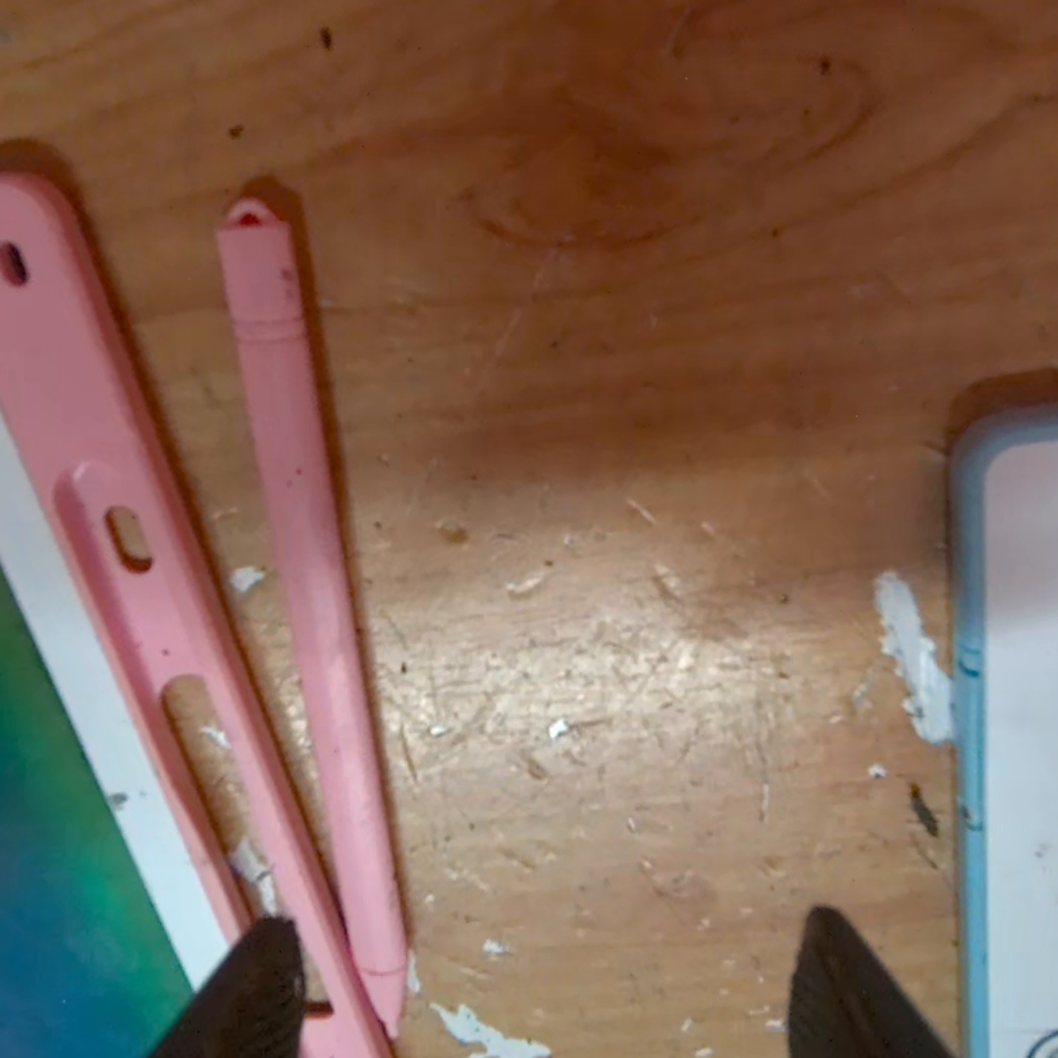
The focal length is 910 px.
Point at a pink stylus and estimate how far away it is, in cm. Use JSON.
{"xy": [260, 269], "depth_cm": 10.9}
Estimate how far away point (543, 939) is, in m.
0.141
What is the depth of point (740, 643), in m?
0.122
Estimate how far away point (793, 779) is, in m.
0.129
